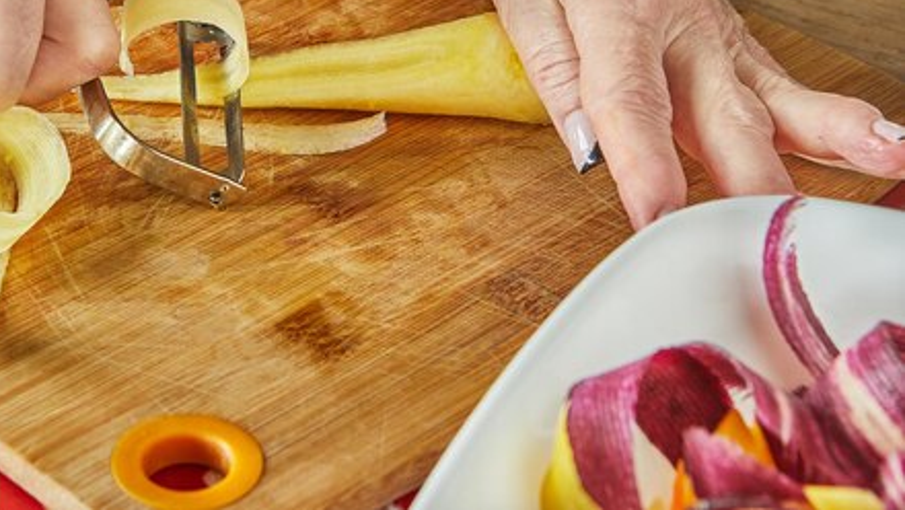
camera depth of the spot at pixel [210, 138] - 0.703 m
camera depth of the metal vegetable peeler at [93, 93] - 0.676 m
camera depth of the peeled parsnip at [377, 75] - 0.708 m
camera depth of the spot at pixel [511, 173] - 0.686 m
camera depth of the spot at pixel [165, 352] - 0.627 m
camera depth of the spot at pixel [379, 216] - 0.670 m
